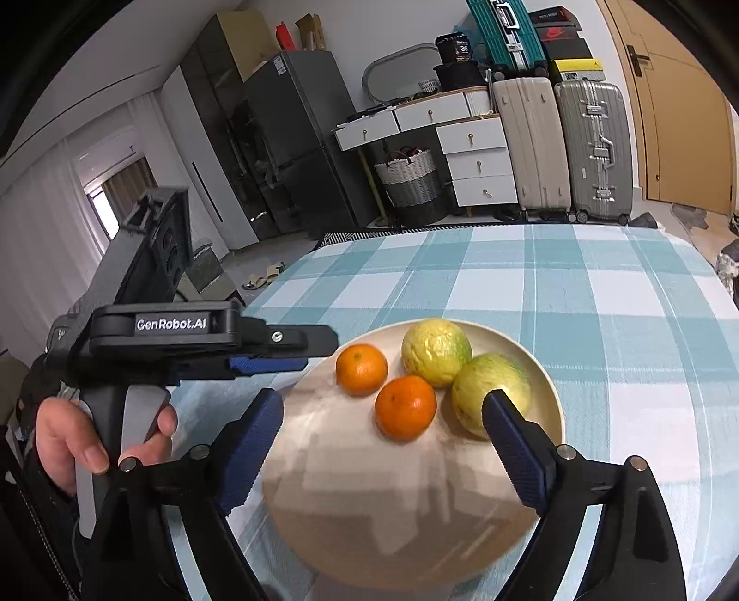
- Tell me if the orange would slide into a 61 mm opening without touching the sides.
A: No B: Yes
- B
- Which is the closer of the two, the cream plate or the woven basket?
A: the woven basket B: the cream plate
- B
